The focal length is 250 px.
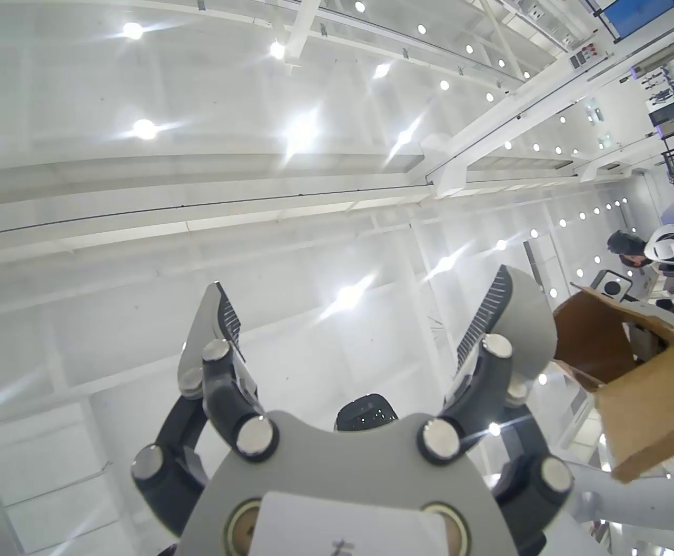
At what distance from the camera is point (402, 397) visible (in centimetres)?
399.2

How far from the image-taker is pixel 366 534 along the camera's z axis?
0.042 meters

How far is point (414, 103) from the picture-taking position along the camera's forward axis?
4732 mm

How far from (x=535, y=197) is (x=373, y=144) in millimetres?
4474

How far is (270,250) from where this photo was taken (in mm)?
4137

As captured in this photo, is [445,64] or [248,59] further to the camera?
[445,64]

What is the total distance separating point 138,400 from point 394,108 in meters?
6.235

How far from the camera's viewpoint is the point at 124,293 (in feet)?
11.034

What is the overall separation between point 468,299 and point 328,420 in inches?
129.37

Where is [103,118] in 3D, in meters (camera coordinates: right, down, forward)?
(-3.016, -1.793, 2.726)

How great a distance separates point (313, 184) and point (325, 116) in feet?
3.474

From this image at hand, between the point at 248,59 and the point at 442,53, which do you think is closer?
the point at 248,59

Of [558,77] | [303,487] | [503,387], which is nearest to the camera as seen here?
[303,487]

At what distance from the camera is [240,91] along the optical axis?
3.366 meters

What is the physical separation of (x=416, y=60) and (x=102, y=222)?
573.5 cm

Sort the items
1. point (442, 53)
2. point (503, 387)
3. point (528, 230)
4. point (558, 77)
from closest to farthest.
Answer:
point (503, 387) → point (558, 77) → point (442, 53) → point (528, 230)

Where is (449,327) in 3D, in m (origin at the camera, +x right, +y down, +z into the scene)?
(1.796, 1.099, 4.601)

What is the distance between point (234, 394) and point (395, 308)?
4502 mm

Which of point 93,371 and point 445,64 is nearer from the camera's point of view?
point 93,371

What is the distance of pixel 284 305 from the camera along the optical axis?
4013mm

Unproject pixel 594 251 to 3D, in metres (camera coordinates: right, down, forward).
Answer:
(5.753, -0.365, 5.887)

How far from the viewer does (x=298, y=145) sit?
3.815 m

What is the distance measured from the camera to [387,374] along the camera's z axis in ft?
13.433
